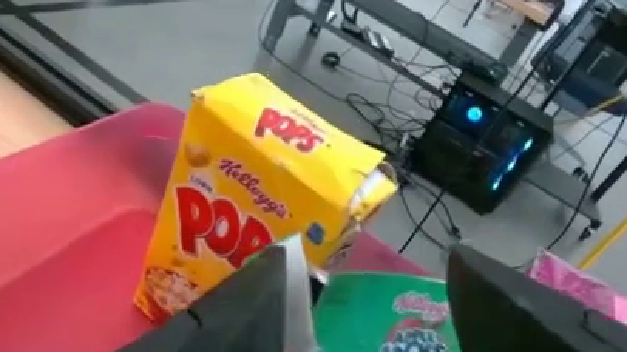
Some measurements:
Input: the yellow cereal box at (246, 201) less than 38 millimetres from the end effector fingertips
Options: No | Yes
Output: No
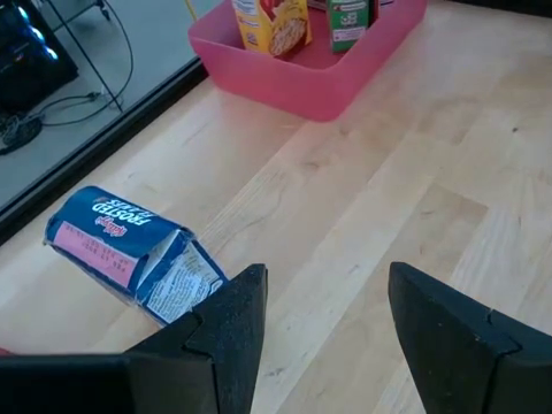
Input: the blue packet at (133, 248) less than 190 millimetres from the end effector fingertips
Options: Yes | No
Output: Yes
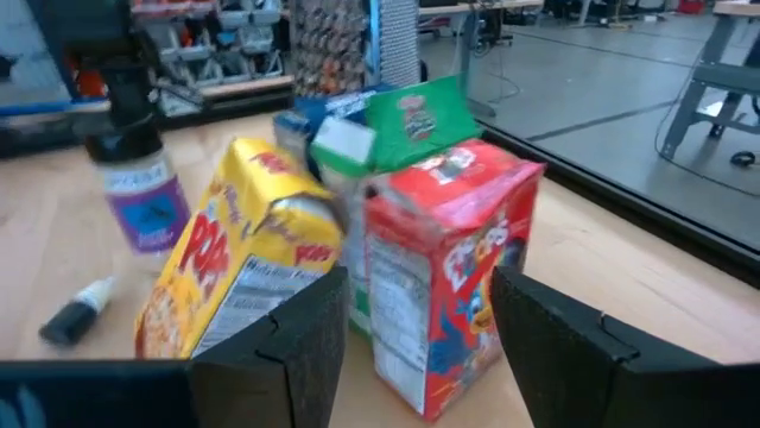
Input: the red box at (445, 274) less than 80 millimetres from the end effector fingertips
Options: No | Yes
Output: Yes
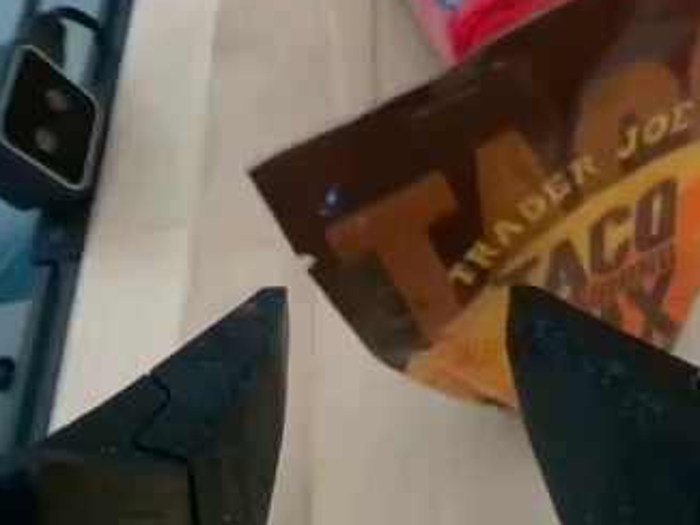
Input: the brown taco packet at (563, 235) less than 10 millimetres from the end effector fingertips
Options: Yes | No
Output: No
